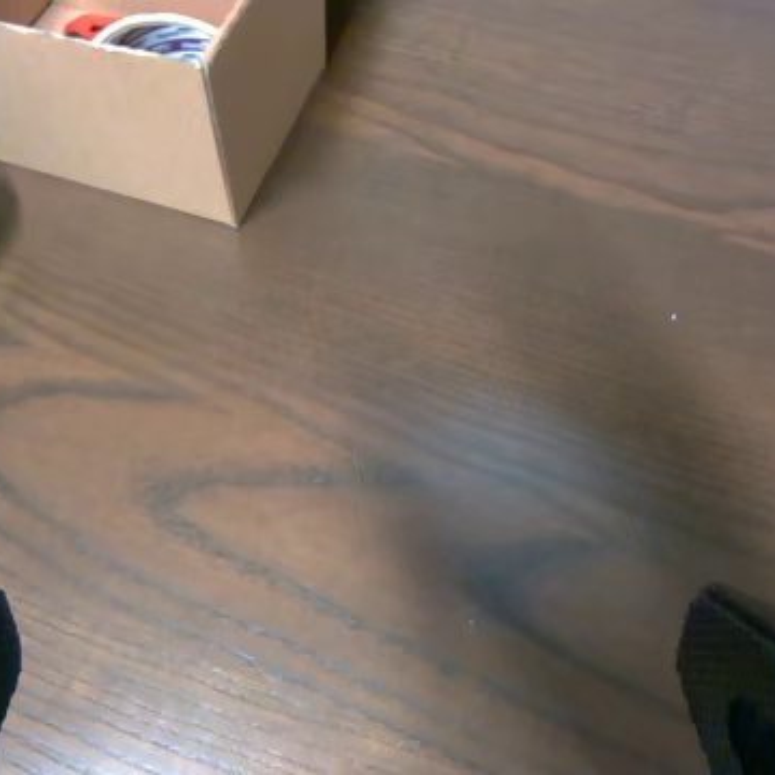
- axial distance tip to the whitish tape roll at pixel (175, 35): 35.4 centimeters.
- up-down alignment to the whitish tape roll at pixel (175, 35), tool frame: 8.7 centimeters up.
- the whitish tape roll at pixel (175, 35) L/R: Left.
